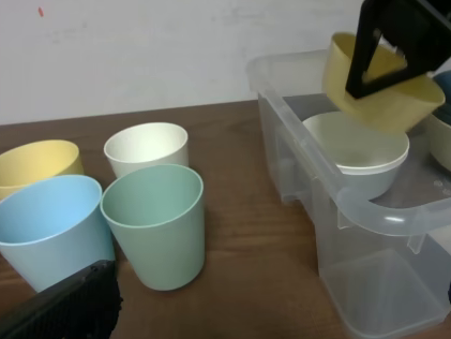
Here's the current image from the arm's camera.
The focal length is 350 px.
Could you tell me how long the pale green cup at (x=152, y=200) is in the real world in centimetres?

10.1 centimeters

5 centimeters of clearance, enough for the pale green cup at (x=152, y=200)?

no

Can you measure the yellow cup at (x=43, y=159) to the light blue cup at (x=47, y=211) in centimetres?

7.5 centimeters

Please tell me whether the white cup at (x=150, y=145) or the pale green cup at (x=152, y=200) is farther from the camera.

the white cup

